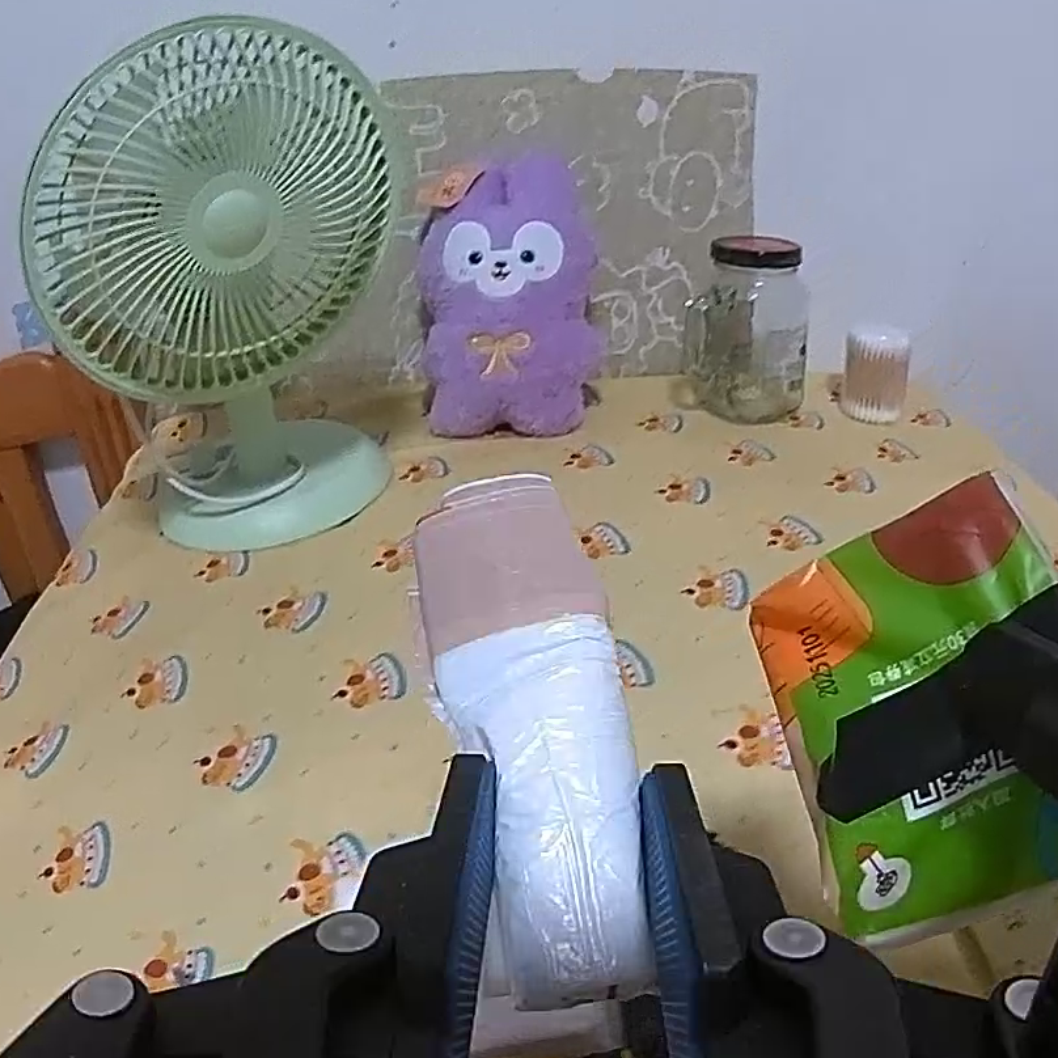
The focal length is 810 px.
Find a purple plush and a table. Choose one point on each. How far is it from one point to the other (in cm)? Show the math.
Purple plush: pixel (504, 301), depth ~ 57.4 cm
Table: pixel (238, 706), depth ~ 37.2 cm
Difference across the image ~ 29.1 cm
Depth difference = 57.4 - 37.2 = 20.2 cm
Total distance = sqrt(difference across the image**2 + depth difference**2) = sqrt(29.1**2 + 20.2**2) = 35.4 cm
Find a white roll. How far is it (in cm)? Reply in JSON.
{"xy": [551, 773], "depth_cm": 12.1}
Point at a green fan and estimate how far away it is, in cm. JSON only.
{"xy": [218, 273], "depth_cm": 36.5}
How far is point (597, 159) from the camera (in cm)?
61.5
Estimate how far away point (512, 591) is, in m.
0.140
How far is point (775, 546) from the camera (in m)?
0.474
